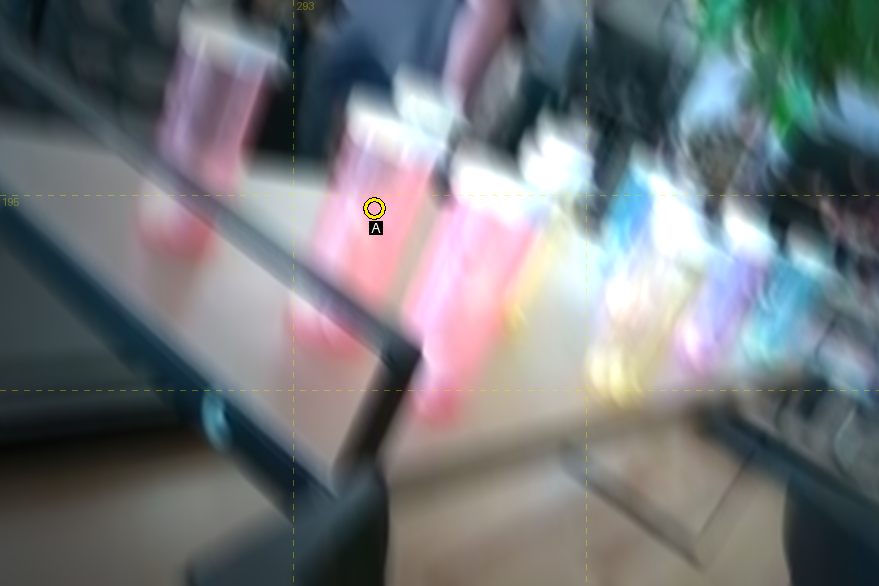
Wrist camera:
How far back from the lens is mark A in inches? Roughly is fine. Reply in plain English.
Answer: Mark A sits 8 inches from the camera.
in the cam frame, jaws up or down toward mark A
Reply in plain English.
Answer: Aiming the end effector at mark A requires, in the camera image, a move up.
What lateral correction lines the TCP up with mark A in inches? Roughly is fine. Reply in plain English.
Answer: The horizontal offset in the image from the tool tip to mark A is 2 inches to the left.
